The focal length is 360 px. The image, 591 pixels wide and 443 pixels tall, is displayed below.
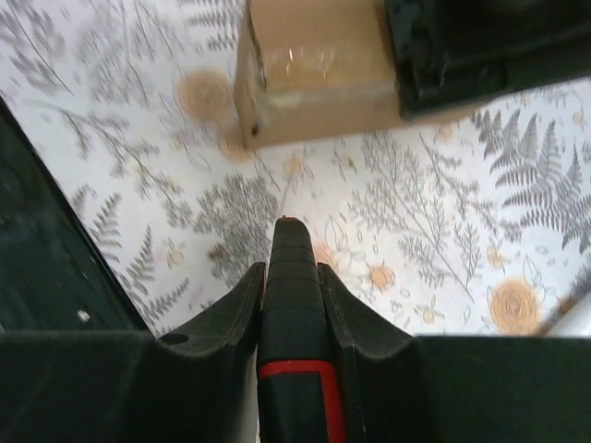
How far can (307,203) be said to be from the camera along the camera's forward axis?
0.263m

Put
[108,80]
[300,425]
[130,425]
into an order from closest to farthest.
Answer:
1. [130,425]
2. [300,425]
3. [108,80]

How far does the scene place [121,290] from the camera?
0.233 meters

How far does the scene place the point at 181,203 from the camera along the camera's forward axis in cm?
24.5

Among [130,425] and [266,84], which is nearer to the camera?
[130,425]

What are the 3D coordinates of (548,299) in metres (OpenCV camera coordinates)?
(0.209, 0.061, 0.297)

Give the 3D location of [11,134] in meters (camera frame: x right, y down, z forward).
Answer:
(-0.184, -0.059, 0.233)

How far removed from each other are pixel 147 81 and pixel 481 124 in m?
0.267

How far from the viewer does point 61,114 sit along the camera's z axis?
0.773ft

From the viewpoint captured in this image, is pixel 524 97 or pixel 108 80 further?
pixel 524 97

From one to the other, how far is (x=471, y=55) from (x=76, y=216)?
24.3 centimetres

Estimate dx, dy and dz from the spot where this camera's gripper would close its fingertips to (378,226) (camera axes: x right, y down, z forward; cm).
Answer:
(6.3, -1.8, 12.4)

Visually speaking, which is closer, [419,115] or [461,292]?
[419,115]

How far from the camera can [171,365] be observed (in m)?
0.043

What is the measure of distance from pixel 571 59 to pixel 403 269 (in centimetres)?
16.1

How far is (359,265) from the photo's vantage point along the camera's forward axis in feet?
0.873

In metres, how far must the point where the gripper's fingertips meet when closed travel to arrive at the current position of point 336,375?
0.072

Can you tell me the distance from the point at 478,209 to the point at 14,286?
0.333 metres

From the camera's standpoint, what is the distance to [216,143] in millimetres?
255

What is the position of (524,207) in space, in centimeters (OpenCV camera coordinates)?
(19.4, -1.6, 30.4)

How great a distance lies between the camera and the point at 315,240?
0.262 meters

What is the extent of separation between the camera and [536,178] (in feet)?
1.018

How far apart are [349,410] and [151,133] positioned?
23.4cm

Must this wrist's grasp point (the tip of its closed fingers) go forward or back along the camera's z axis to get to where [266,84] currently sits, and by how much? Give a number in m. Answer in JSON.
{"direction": "forward", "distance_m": 0.021}

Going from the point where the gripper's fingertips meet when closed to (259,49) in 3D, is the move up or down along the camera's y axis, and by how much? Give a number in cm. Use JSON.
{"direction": "up", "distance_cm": 10.3}

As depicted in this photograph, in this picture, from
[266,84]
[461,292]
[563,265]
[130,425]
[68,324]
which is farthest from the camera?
[563,265]

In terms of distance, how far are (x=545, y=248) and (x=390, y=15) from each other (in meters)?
0.242
